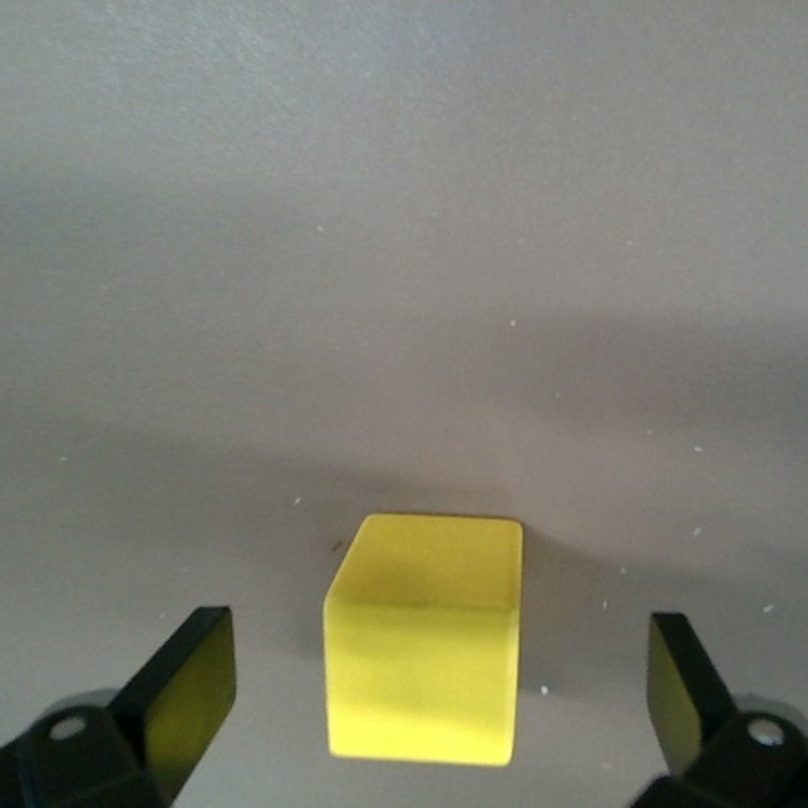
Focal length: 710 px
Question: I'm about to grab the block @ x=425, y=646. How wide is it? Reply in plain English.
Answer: About 4.9 centimeters.

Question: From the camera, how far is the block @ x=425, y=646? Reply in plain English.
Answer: The camera is 17.6 centimeters from the block @ x=425, y=646.

